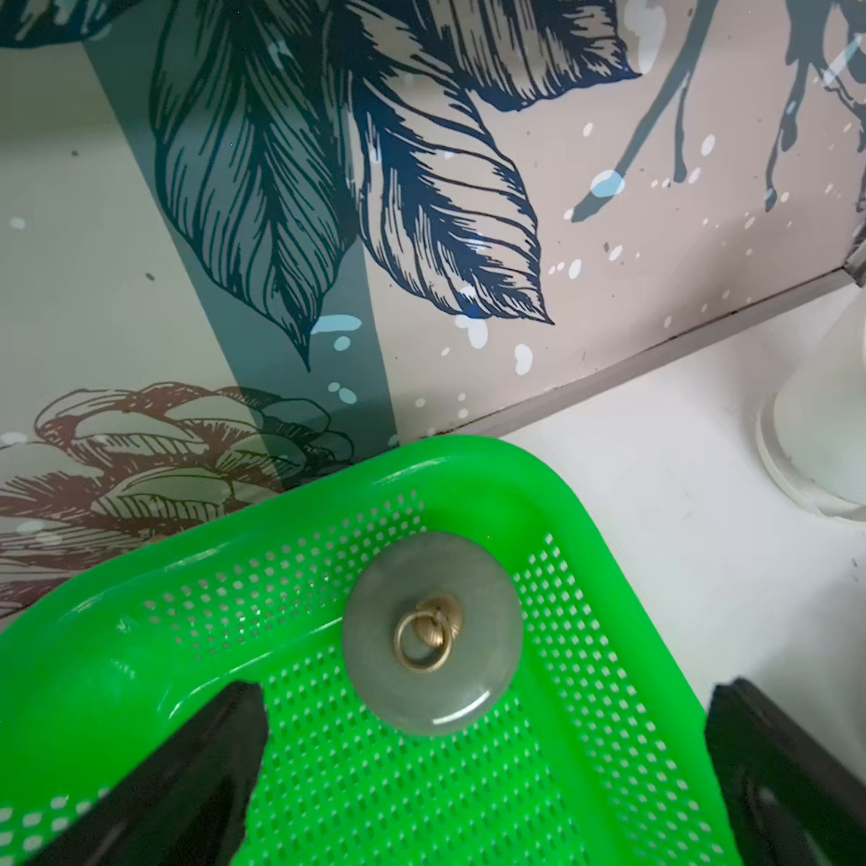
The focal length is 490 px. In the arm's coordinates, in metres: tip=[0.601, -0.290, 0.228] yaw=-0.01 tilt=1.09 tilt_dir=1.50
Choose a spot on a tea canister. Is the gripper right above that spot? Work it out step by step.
Tea canister: at (433, 633)
Going straight down, the gripper lands at: (443, 758)
Gap right in the image ≈ -0.010 m
Gap up in the image ≈ 0.037 m
Image right, in the arm's axes = (cos(yaw), sin(yaw)) = (cos(-0.01), sin(-0.01)) = (1.000, -0.010)
Image up, in the arm's axes = (-sin(yaw), cos(yaw)) = (0.010, 1.000)
Move = gap right * image right + gap up * image up = -0.010 * (1.000, -0.010) + 0.037 * (0.010, 1.000) = (-0.010, 0.037) m
Target = tip + move = (0.601, -0.290) + (-0.010, 0.037) = (0.591, -0.253) m
Length of the move = sqrt((-0.010)^2 + 0.037^2) = 0.038 m
Lined up (within 0.02 m)? 0.038 >= 0.02, so no
